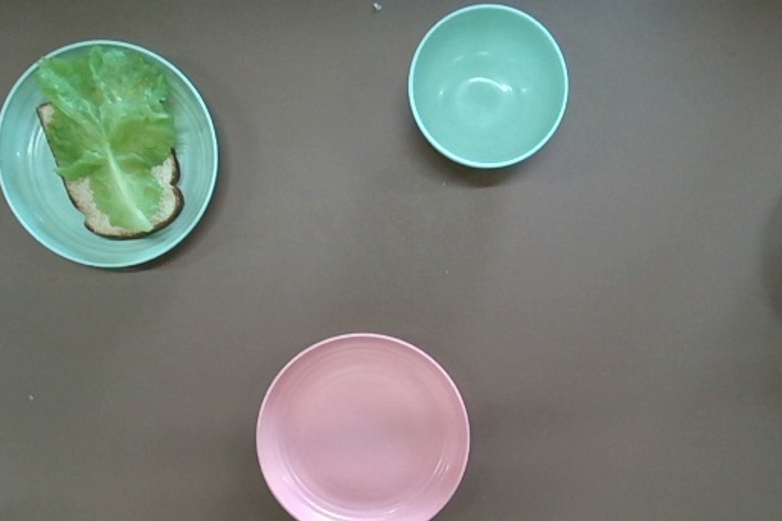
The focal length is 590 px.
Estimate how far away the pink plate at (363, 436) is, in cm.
54.8
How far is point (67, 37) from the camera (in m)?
0.54
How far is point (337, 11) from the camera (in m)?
0.54
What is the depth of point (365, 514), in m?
0.57
